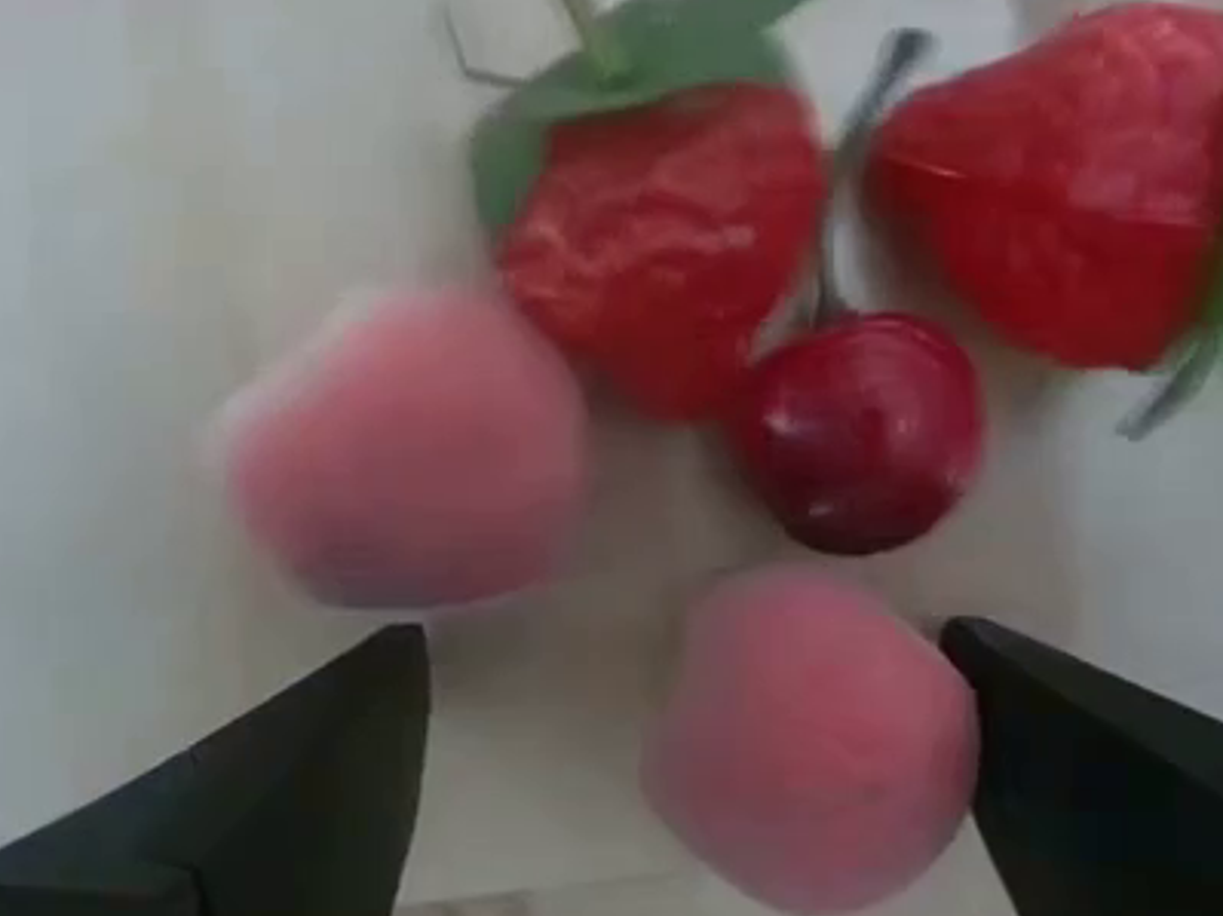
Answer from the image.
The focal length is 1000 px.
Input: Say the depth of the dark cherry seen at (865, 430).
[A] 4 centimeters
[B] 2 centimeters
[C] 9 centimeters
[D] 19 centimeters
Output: [C] 9 centimeters
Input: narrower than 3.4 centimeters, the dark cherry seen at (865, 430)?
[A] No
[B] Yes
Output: [B] Yes
